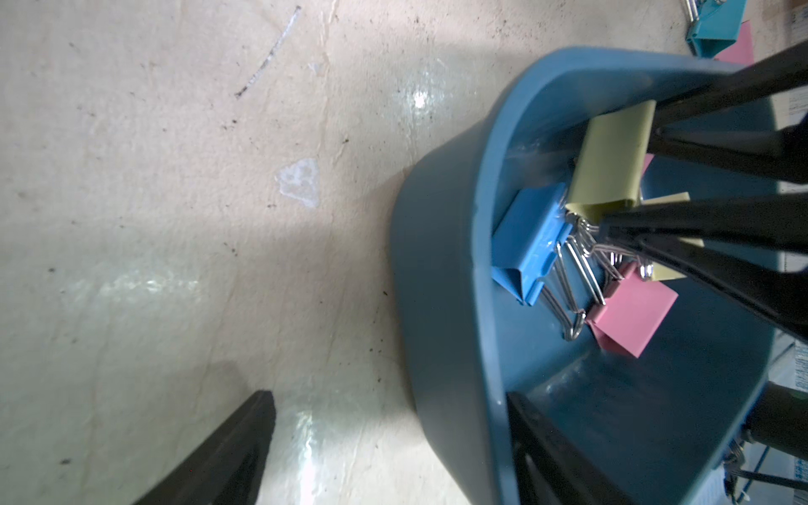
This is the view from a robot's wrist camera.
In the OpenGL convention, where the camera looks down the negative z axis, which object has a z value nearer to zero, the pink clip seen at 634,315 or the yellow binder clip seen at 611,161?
The yellow binder clip

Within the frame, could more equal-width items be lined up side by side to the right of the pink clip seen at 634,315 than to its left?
No

